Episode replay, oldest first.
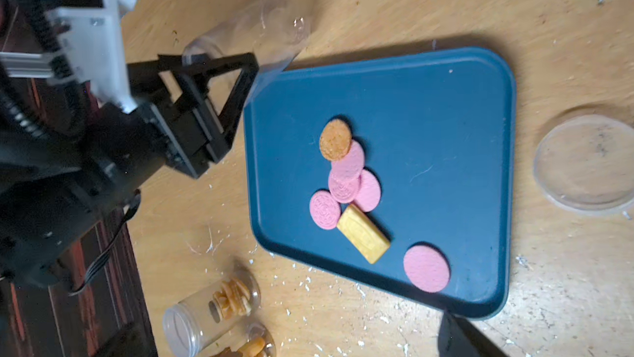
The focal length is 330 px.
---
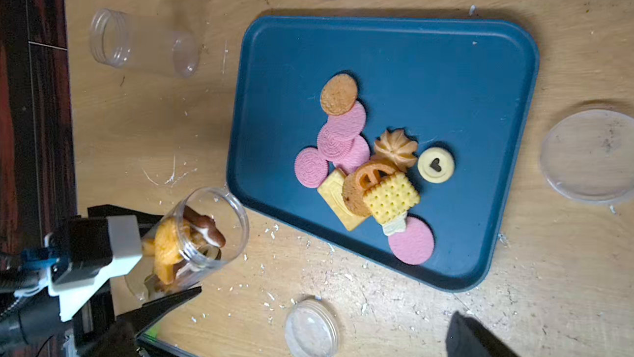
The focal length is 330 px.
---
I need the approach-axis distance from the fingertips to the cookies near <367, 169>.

roughly 21.3 centimeters

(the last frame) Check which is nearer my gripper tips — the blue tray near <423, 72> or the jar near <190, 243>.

the jar

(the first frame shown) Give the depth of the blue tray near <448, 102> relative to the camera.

roughly 28.6 centimeters

